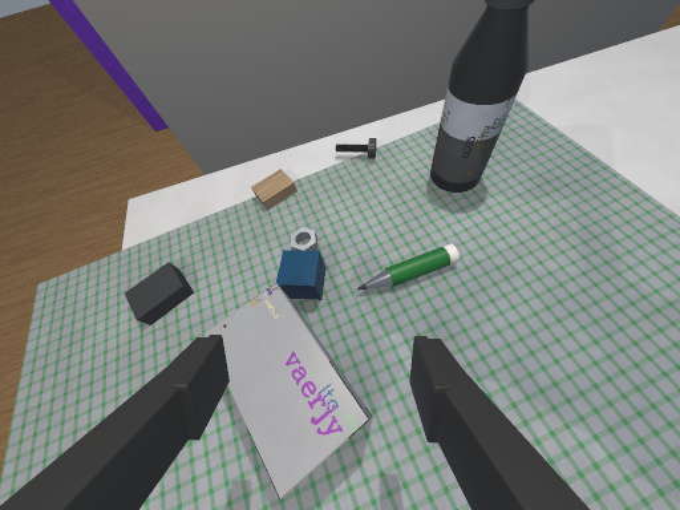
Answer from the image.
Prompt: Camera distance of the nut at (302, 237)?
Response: In camera coordinates, the nut at (302, 237) has a depth of 0.296 m.

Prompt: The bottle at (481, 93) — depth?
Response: The depth of the bottle at (481, 93) is 0.210 m.

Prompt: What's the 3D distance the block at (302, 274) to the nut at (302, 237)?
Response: The distance of the block at (302, 274) from the nut at (302, 237) is about 0.066 m.

